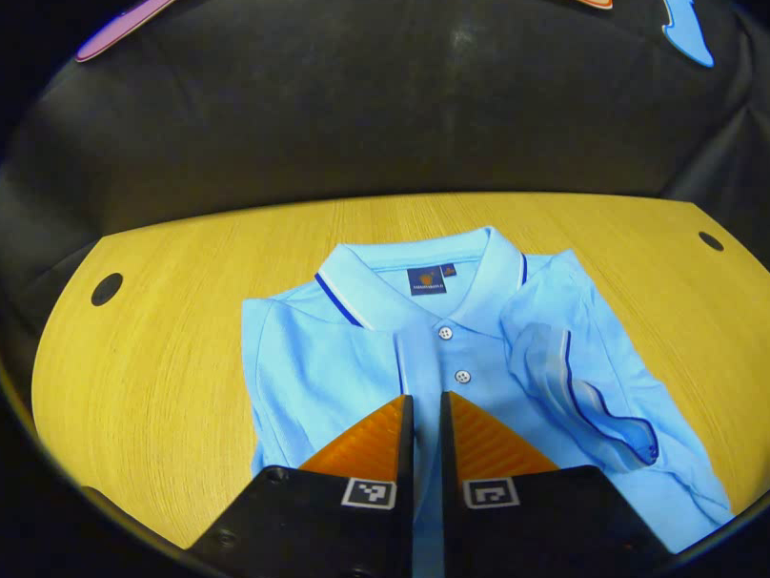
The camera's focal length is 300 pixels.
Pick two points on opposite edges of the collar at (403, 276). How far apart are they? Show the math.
Real size ≈ 16.1 cm
Edge pixels: (318, 272), (522, 283)
Size in pixels = √((522 - 318)² + (283 - 272)²) = 204 px
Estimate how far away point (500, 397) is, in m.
0.156
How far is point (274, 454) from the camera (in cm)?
11.5
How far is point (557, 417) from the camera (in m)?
0.136
